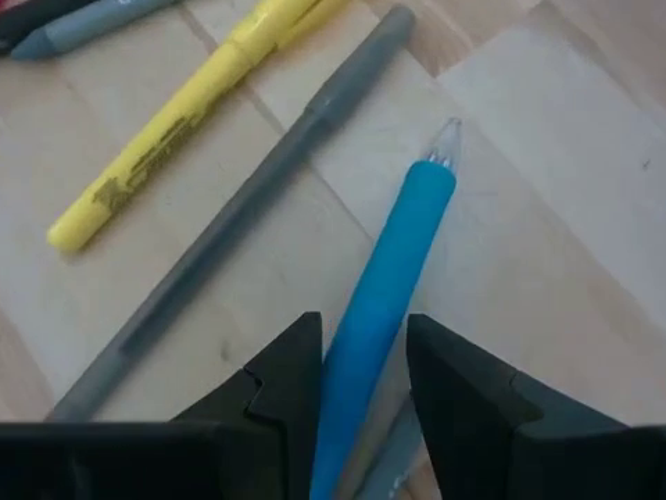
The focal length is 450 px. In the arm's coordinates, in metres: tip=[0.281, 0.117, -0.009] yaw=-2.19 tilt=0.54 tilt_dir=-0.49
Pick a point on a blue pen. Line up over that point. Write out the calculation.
Blue pen: pixel (386, 284)
Spot straight below the gripper: (367, 330)
Gap right in the picture ≈ 0.005 m
Gap up in the picture ≈ 0.011 m
Picture right, in the arm's axes = (cos(yaw), sin(yaw)) = (cos(-2.19), sin(-2.19)) = (-0.580, -0.814)
Picture up, in the arm's axes = (-sin(yaw), cos(yaw)) = (0.814, -0.580)
Move = gap right × picture right + gap up × picture up = 0.005 × (-0.580, -0.814) + 0.011 × (0.814, -0.580) = (0.006, -0.010) m
Target = tip + move = (0.281, 0.117) + (0.006, -0.010) = (0.287, 0.107) m
Distance to move = √(0.006² + (-0.010)²) = 0.012 m
Lined up before moving (within 0.02 m)? 0.012 < 0.02, so yes
